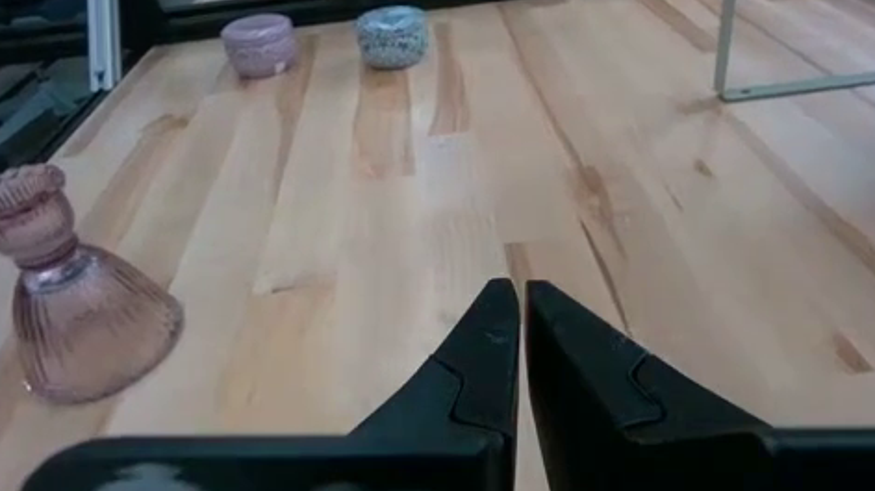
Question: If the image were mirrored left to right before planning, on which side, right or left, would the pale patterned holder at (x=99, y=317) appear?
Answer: right

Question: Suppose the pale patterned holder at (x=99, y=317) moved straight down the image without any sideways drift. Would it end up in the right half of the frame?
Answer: no

